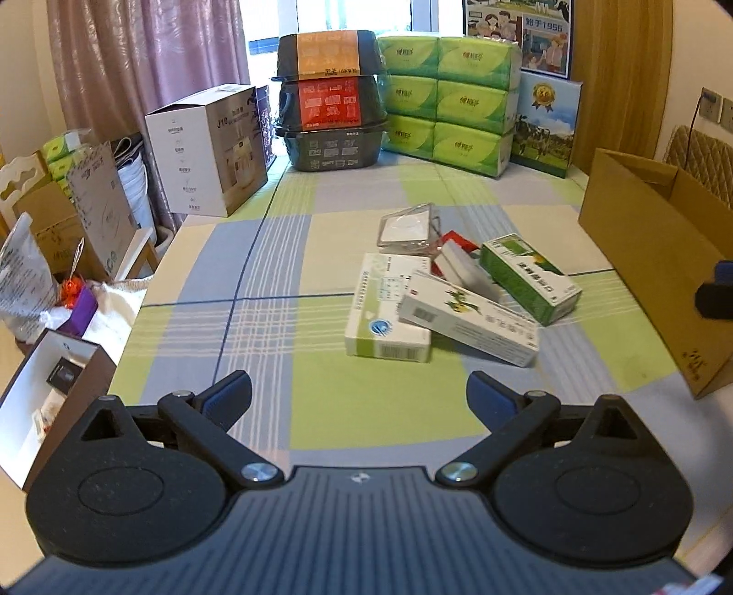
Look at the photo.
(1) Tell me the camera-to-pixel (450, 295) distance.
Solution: 27.9 cm.
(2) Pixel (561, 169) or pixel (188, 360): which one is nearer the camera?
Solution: Pixel (188, 360).
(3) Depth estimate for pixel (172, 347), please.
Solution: 30.7 cm.
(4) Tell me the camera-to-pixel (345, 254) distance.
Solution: 40.8 cm.
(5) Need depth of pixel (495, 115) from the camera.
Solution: 48.9 cm.
